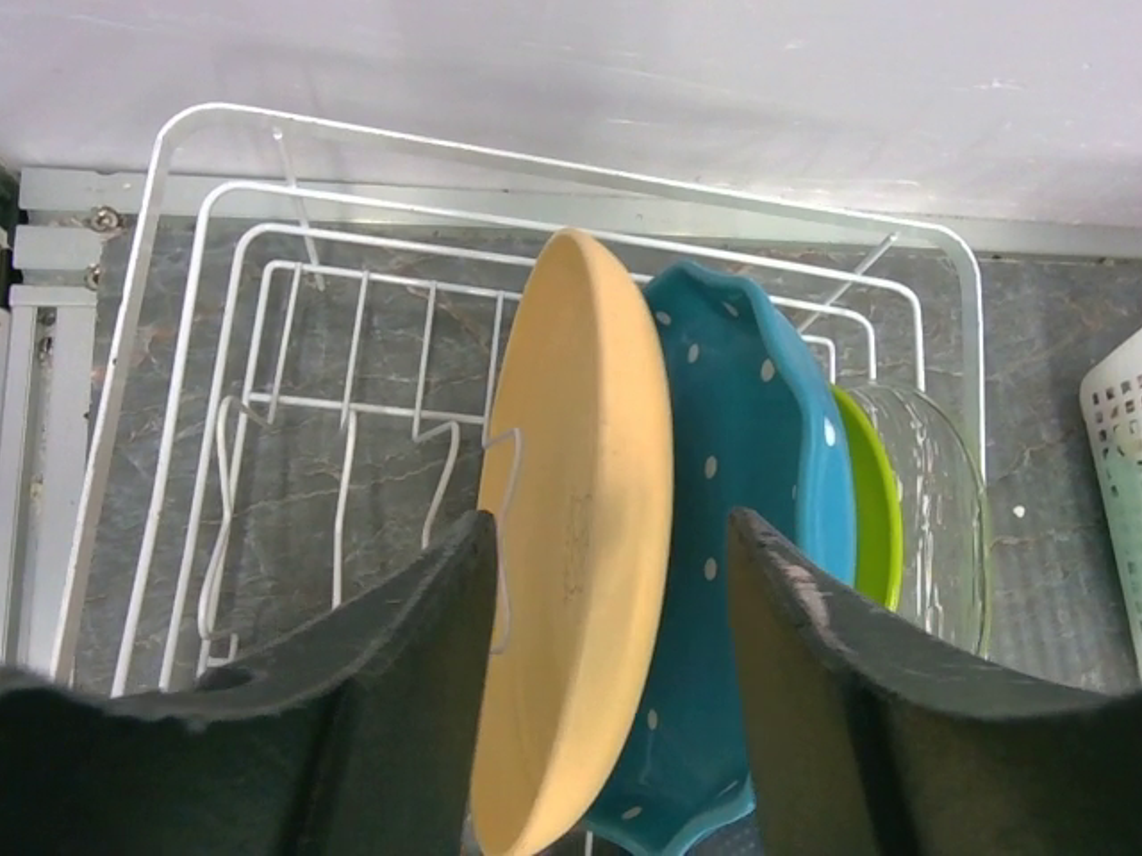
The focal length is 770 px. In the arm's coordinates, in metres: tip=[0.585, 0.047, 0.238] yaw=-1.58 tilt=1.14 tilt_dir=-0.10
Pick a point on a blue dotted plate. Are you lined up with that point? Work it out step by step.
Blue dotted plate: at (761, 450)
Where the gripper would land if lowered straight down: (582, 544)
Offset right in the image ≈ 0.053 m
Offset up in the image ≈ 0.029 m
Image right, in the arm's axes = (cos(yaw), sin(yaw)) = (cos(-1.58), sin(-1.58)) = (-0.009, -1.000)
Image up, in the arm's axes = (-sin(yaw), cos(yaw)) = (1.000, -0.009)
Move = offset right × image right + offset up × image up = 0.053 × (-0.009, -1.000) + 0.029 × (1.000, -0.009) = (0.029, -0.053) m
Target = tip + move = (0.585, 0.047) + (0.029, -0.053) = (0.614, -0.006) m
Distance to move = √(0.029² + (-0.053)²) = 0.060 m
Lined up (within 0.02 m)? 0.060 ≥ 0.02, so no
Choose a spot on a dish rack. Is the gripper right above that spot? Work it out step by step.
Dish rack: at (247, 402)
Where the gripper would land if lowered straight down: (582, 544)
Offset right in the image ≈ -0.127 m
Offset up in the image ≈ 0.080 m
Image right, in the arm's axes = (cos(yaw), sin(yaw)) = (cos(-1.58), sin(-1.58)) = (-0.009, -1.000)
Image up, in the arm's axes = (-sin(yaw), cos(yaw)) = (1.000, -0.009)
Move = offset right × image right + offset up × image up = -0.127 × (-0.009, -1.000) + 0.080 × (1.000, -0.009) = (0.081, 0.126) m
Target = tip + move = (0.585, 0.047) + (0.081, 0.126) = (0.666, 0.173) m
Distance to move = √(0.081² + 0.126²) = 0.150 m
Lined up (within 0.02 m)? 0.150 ≥ 0.02, so no
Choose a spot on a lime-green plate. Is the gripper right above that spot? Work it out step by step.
Lime-green plate: at (877, 500)
Where the gripper would land if lowered straight down: (582, 544)
Offset right in the image ≈ 0.106 m
Offset up in the image ≈ 0.021 m
Image right, in the arm's axes = (cos(yaw), sin(yaw)) = (cos(-1.58), sin(-1.58)) = (-0.009, -1.000)
Image up, in the arm's axes = (-sin(yaw), cos(yaw)) = (1.000, -0.009)
Move = offset right × image right + offset up × image up = 0.106 × (-0.009, -1.000) + 0.021 × (1.000, -0.009) = (0.020, -0.106) m
Target = tip + move = (0.585, 0.047) + (0.020, -0.106) = (0.605, -0.059) m
Distance to move = √(0.020² + (-0.106)²) = 0.108 m
Lined up (within 0.02 m)? 0.108 ≥ 0.02, so no
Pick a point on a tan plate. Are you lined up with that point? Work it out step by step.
Tan plate: at (582, 655)
Where the gripper would land if lowered straight down: (582, 544)
Offset right in the image ≈ 0.000 m
Offset up in the image ≈ -0.025 m
Image right, in the arm's axes = (cos(yaw), sin(yaw)) = (cos(-1.58), sin(-1.58)) = (-0.009, -1.000)
Image up, in the arm's axes = (-sin(yaw), cos(yaw)) = (1.000, -0.009)
Move = offset right × image right + offset up × image up = 0.000 × (-0.009, -1.000) + (-0.025) × (1.000, -0.009) = (-0.025, 0.000) m
Target = tip + move = (0.585, 0.047) + (-0.025, 0.000) = (0.560, 0.047) m
Distance to move = √((-0.025)² + 0.000²) = 0.025 m
Lined up (within 0.02 m)? 0.025 ≥ 0.02, so no
